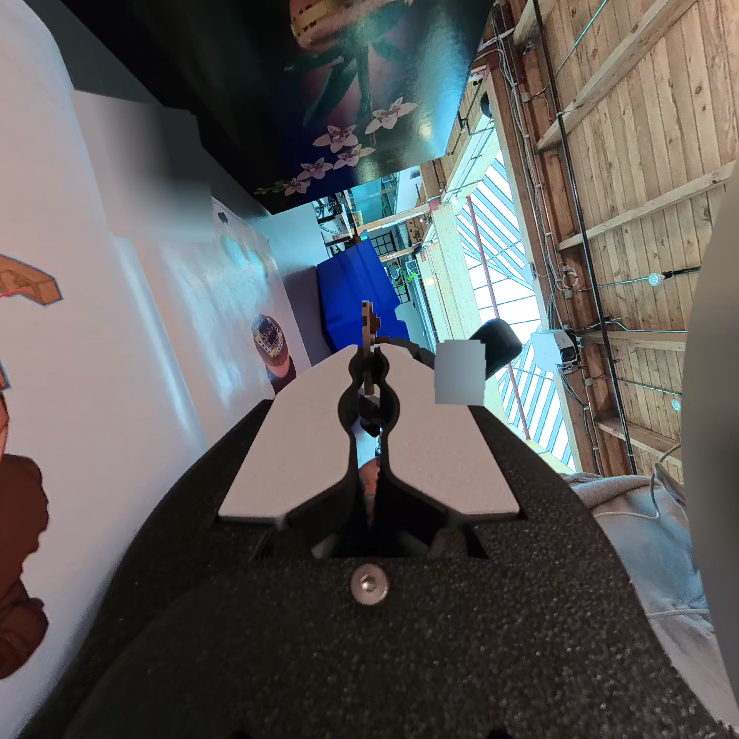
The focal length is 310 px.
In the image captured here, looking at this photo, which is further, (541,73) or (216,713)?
(541,73)

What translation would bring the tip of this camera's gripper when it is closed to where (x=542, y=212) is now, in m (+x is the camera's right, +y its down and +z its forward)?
(2.260, -2.036, 3.898)

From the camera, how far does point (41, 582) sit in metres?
0.060

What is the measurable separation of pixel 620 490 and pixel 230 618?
38.0 cm

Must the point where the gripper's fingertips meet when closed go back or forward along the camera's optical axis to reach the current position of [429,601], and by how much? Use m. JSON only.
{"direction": "back", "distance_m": 0.096}

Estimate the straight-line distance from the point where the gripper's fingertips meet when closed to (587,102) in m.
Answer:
4.591

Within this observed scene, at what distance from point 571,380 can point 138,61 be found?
5.200m

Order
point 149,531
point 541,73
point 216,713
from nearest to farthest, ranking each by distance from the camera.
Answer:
point 216,713, point 149,531, point 541,73

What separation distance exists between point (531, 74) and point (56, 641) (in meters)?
5.748

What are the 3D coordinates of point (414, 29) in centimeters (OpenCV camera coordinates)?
(2.5, -18.7, 17.0)

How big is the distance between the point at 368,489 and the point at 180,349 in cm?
12.2

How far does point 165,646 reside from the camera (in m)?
0.044

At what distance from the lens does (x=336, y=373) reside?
107 millimetres

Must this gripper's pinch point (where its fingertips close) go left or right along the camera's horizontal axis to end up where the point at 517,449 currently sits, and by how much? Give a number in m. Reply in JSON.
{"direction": "right", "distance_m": 0.037}

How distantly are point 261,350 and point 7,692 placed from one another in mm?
165

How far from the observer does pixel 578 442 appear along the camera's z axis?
4.531 m

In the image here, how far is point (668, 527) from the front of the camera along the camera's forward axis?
0.862ft

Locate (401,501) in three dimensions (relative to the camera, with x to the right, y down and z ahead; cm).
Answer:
(0.7, 3.0, 7.0)

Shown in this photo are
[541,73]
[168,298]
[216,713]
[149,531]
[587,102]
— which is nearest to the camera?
[216,713]

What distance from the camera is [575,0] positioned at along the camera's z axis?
315.0 cm

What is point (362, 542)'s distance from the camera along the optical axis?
169 mm

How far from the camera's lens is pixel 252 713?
0.125ft

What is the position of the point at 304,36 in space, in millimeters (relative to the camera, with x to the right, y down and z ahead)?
(-33, -168, 157)

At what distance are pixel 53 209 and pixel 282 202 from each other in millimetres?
268

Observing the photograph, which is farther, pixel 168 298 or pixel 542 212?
pixel 542 212

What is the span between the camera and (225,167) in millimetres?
237

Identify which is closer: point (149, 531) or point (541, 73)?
point (149, 531)
